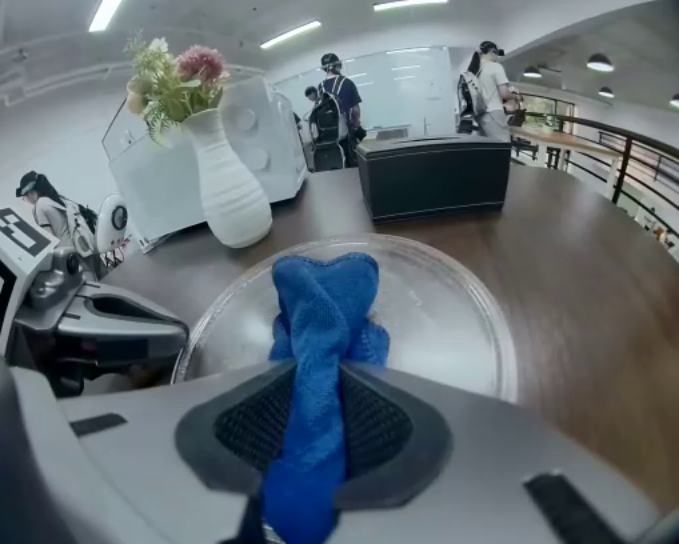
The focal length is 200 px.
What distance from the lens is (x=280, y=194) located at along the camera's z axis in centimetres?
38.9

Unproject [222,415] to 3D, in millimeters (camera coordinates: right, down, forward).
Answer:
(-35, 45, 49)

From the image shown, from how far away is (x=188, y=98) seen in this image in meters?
0.155

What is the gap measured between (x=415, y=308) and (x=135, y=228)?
68.1 cm

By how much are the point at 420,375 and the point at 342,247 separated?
153mm

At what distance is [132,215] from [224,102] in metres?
0.402

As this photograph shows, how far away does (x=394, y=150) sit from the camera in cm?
21.5

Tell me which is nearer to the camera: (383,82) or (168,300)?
(168,300)

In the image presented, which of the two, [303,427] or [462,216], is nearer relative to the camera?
[303,427]

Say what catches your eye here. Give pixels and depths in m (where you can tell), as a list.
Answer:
- blue cloth (322, 335): 0.106 m
- round glass turntable plate (459, 310)
- black tissue box (434, 175): 0.230 m

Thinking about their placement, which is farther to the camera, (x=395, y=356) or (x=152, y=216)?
(x=152, y=216)

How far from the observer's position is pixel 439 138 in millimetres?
265

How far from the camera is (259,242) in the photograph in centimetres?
30.2

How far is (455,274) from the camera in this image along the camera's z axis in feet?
0.522

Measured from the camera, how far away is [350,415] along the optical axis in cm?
9.3

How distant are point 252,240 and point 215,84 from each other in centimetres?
23.9

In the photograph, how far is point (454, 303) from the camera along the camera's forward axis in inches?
5.66

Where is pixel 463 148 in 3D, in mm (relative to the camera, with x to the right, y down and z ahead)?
(158, -150, 208)
